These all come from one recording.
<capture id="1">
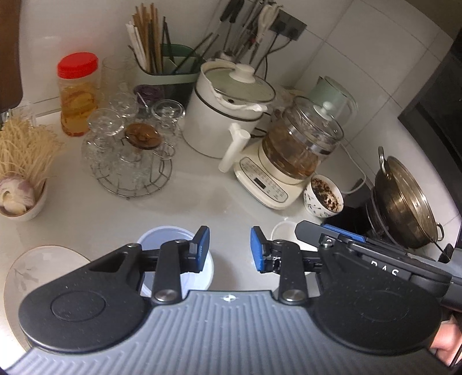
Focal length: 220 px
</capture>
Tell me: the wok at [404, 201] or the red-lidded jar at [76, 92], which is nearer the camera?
red-lidded jar
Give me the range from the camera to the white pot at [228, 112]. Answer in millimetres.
420
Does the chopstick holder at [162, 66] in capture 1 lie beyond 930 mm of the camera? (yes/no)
No.
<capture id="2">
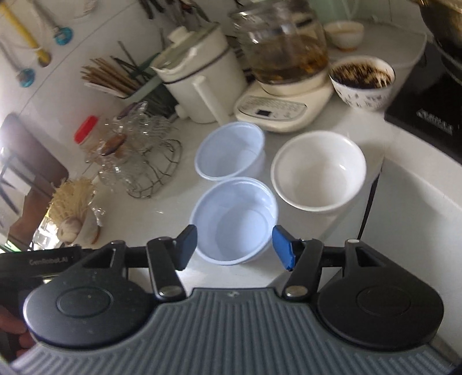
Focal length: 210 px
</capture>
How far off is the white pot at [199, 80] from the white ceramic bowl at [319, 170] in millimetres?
243
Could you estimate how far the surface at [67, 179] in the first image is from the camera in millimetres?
330
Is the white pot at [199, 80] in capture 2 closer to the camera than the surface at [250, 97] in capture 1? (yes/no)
Yes.
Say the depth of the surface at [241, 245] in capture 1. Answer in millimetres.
413
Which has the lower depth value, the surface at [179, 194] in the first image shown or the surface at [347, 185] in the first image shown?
surface at [179, 194] in the first image shown
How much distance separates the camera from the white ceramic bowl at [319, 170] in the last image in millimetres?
290
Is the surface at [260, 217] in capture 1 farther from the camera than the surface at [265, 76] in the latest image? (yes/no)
Yes.
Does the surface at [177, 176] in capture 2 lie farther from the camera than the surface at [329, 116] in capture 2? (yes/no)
Yes.
